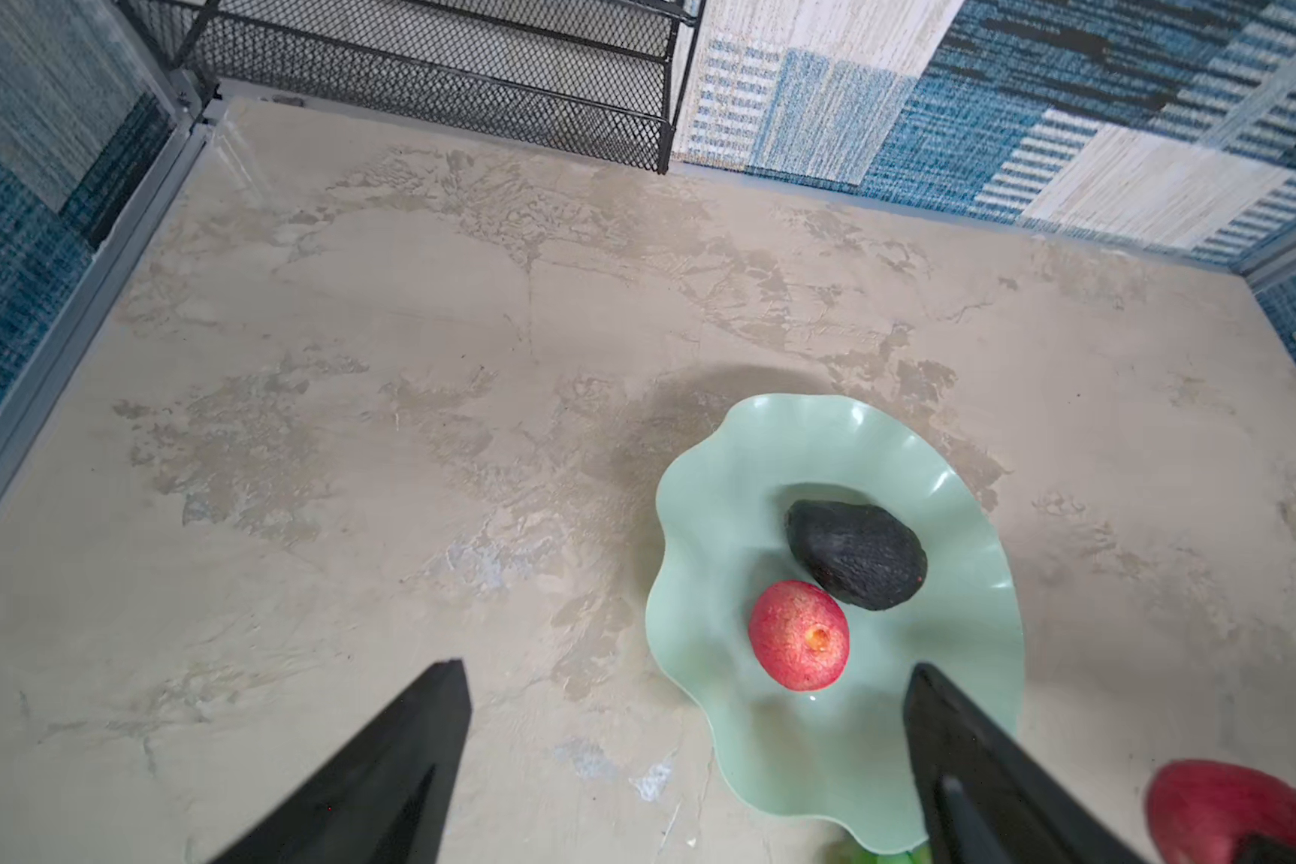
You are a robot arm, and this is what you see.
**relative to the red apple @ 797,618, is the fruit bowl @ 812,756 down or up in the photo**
down

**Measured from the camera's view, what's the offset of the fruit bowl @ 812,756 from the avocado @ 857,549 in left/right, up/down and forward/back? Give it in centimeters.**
left 3.6 cm, down 9.5 cm and back 3.6 cm

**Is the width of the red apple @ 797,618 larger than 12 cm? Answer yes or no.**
no

